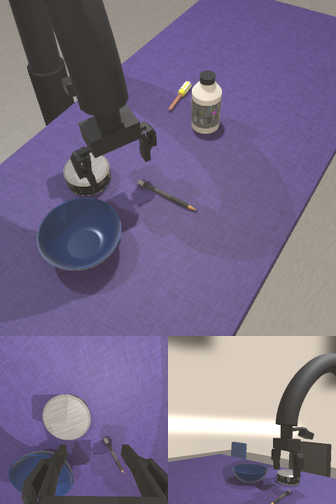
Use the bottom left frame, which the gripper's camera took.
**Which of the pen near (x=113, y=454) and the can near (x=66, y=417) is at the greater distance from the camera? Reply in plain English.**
When the pen near (x=113, y=454) and the can near (x=66, y=417) are compared by camera distance, the farther is the pen.

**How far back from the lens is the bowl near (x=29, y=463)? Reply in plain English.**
The bowl near (x=29, y=463) sits 20.1 centimetres from the camera.

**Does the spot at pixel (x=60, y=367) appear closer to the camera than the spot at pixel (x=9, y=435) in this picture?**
yes

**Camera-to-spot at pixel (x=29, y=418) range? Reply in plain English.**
From where the picture was taken, the spot at pixel (x=29, y=418) is about 17.5 centimetres away.

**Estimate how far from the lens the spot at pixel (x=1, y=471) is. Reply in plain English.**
The camera is separated from the spot at pixel (x=1, y=471) by 22.6 centimetres.

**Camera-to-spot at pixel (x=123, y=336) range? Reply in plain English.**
The range from the camera to the spot at pixel (x=123, y=336) is 12.9 centimetres.

